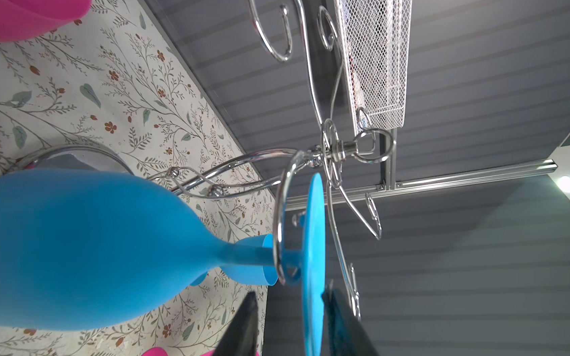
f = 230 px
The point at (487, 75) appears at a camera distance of 514mm.
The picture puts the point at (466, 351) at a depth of 555mm.
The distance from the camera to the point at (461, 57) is 490mm.
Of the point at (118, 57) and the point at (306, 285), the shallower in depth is the point at (306, 285).
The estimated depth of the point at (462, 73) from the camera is 516mm.
